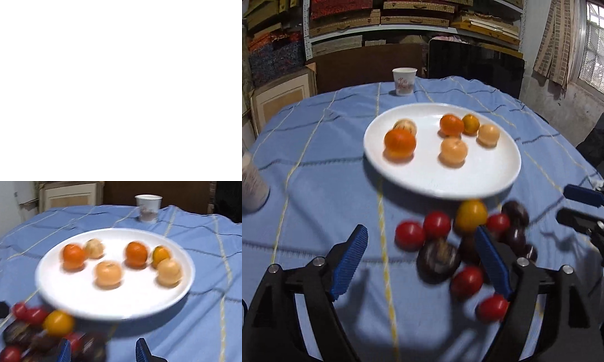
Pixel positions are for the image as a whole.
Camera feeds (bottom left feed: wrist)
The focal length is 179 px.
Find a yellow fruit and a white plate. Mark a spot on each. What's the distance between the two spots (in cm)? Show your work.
Yellow fruit: pixel (57, 323), depth ~ 20.2 cm
White plate: pixel (73, 288), depth ~ 28.3 cm
Offset across the image ~ 4.5 cm
Depth offset = 28.3 - 20.2 = 8.1 cm
Distance = sqrt(offset across the image**2 + depth offset**2) = sqrt(4.5**2 + 8.1**2) = 9.3 cm
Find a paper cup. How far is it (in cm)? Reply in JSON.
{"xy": [147, 208], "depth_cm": 46.7}
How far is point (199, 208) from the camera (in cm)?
106.0
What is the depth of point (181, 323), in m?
0.22
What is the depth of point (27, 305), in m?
0.28
